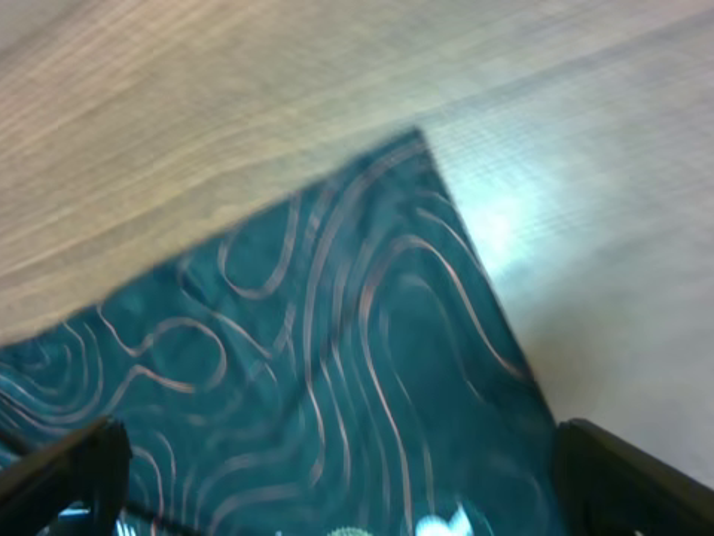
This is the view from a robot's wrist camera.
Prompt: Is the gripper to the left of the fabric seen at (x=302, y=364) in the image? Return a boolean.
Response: false

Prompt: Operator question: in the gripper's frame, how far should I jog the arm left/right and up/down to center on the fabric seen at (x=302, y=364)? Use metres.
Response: The gripper should go 0.021 metres left and 0.087 metres down.

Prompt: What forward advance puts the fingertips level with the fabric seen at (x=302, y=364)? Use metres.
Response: 0.146 metres along the approach axis.

